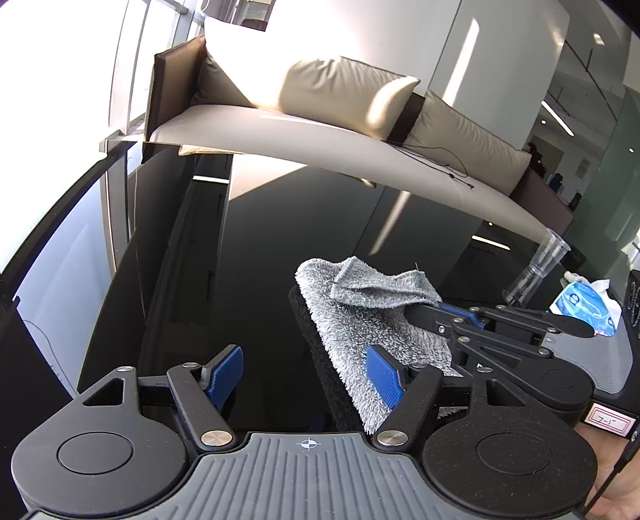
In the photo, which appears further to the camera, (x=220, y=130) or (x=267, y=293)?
(x=220, y=130)

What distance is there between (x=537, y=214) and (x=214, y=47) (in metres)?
1.904

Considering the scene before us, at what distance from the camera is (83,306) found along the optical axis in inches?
6.87

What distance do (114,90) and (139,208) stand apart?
1922 millimetres

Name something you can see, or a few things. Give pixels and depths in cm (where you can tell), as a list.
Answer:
- glossy black worktop (239, 280): 24.0 cm
- towel (352, 320)

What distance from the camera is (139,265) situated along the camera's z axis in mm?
220

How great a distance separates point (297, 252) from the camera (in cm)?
29.0

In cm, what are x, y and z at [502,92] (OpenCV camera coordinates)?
(126.4, -120.3, 130.8)

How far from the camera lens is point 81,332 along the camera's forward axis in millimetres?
159

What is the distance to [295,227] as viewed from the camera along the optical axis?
1.060ft

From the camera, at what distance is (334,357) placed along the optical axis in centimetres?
20.3

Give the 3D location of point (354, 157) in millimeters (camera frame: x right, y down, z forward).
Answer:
(144, -363, 824)

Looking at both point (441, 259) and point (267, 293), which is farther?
point (441, 259)

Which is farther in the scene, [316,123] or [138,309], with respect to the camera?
[316,123]

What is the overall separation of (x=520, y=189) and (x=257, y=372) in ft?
6.761

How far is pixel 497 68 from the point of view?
1.200 m

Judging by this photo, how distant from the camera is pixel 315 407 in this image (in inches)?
6.91

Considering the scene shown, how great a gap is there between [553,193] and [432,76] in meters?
0.998
